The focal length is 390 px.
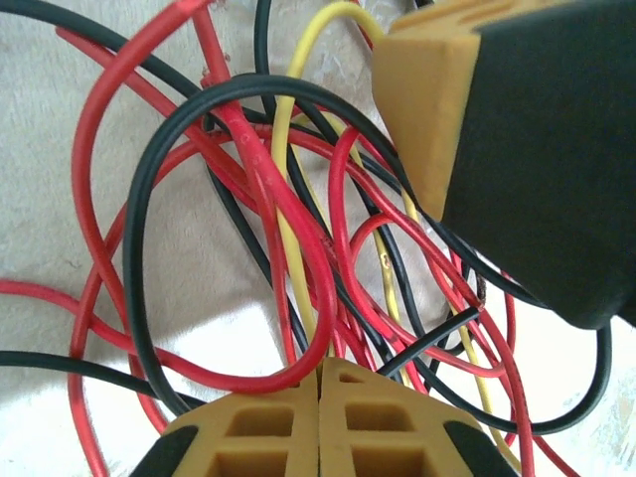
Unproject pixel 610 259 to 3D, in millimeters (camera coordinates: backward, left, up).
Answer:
(-54, -42, -3)

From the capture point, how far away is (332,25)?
11.1cm

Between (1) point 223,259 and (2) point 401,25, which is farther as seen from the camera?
(1) point 223,259

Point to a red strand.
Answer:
(316, 260)

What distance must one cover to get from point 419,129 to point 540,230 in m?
0.026

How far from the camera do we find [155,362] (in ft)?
0.236

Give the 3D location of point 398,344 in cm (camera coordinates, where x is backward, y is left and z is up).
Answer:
(-12.3, -2.7, -3.4)

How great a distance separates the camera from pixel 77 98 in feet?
0.286

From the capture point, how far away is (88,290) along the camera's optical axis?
92mm

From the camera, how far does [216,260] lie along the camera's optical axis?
10.9 centimetres

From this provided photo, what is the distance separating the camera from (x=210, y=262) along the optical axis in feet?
0.356

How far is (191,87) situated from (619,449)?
1.118 ft

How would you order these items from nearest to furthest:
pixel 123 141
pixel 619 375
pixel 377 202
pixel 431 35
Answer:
pixel 431 35 → pixel 123 141 → pixel 377 202 → pixel 619 375

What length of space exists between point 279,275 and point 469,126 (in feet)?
0.176

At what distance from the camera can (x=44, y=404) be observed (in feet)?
0.317

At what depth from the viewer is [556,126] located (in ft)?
0.167

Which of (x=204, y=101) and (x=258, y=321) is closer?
(x=204, y=101)
